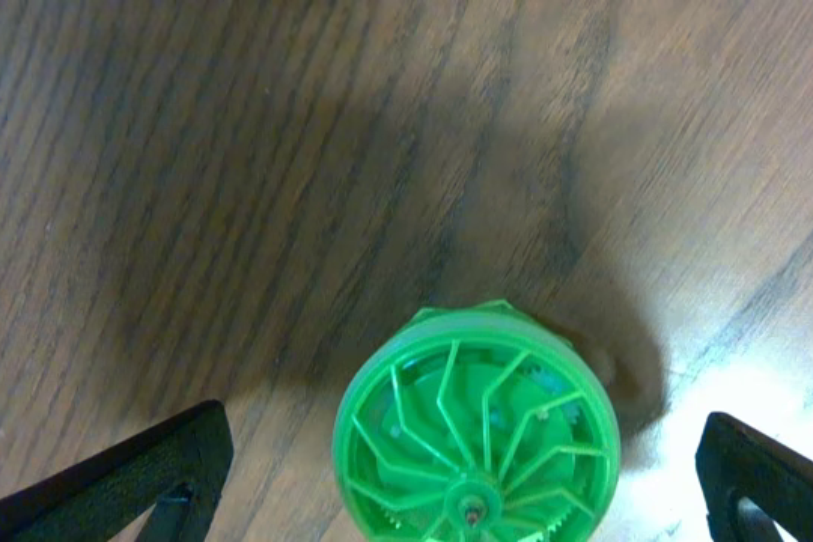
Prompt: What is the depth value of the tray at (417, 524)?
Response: I can't tell, because I don't see any tray.

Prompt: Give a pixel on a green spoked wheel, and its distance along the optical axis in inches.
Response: (478, 437), 3.2 inches

